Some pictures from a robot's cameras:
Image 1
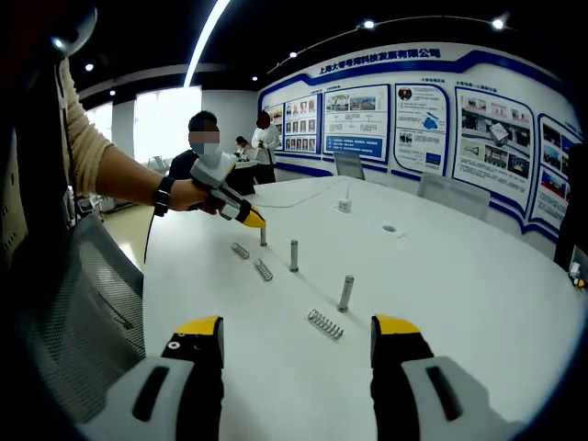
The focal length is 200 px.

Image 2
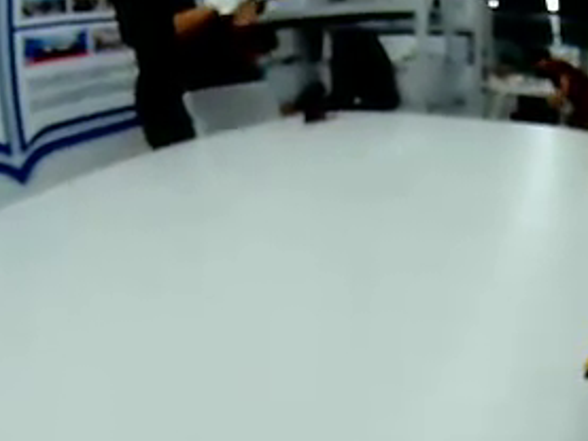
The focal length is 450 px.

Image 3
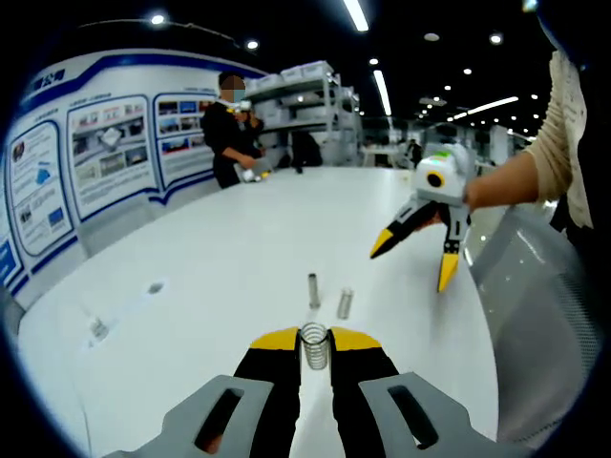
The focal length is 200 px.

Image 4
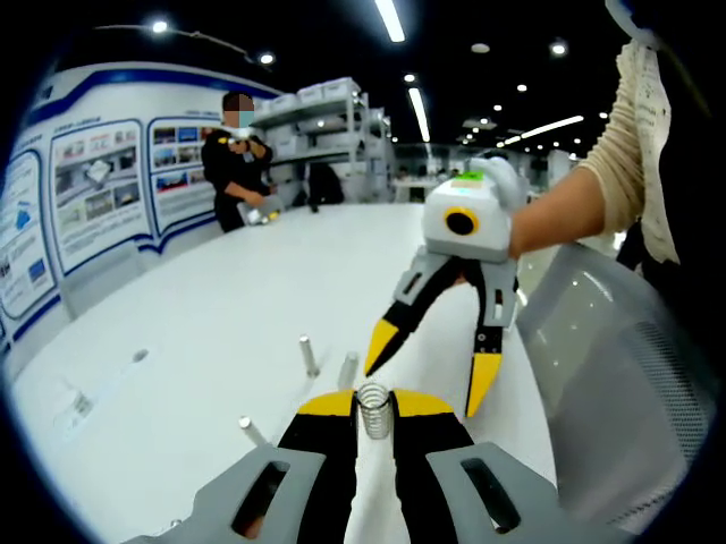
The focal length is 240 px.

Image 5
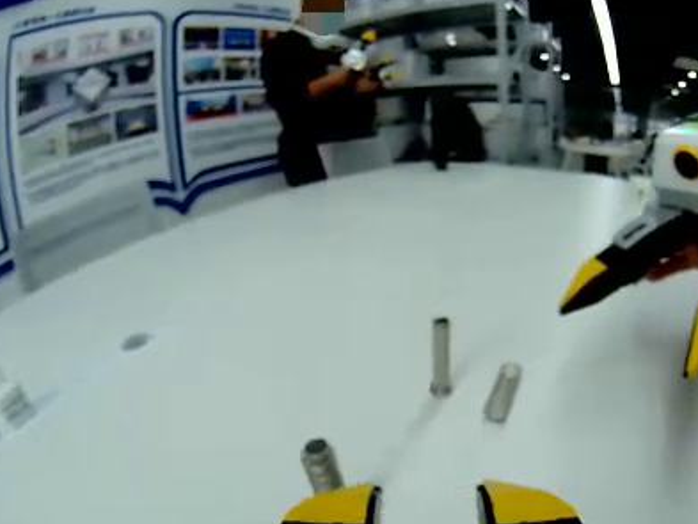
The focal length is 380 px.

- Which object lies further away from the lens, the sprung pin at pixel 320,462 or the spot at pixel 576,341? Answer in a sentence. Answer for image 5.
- The farther one is the spot at pixel 576,341.
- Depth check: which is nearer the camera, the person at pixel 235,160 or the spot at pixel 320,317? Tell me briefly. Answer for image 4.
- The spot at pixel 320,317, I think.
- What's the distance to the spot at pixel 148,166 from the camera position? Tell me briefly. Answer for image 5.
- 188.0 cm.
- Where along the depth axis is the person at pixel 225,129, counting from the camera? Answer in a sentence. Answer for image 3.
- I'd estimate 122.7 cm.
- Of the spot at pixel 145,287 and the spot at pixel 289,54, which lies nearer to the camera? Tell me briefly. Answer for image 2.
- The spot at pixel 145,287, by the look of it.
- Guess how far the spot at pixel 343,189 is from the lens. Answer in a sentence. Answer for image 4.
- That's 235.1 cm.
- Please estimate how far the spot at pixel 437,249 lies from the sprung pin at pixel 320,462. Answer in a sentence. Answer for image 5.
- My estimate is 43.4 cm.
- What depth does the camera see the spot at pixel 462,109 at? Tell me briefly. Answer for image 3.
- Approximately 383.8 cm.
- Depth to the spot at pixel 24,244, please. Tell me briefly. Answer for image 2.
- Approximately 55.7 cm.
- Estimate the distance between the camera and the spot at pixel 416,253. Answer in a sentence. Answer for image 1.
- It's about 39.0 cm away.
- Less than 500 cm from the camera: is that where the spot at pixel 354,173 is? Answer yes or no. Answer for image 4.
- Yes
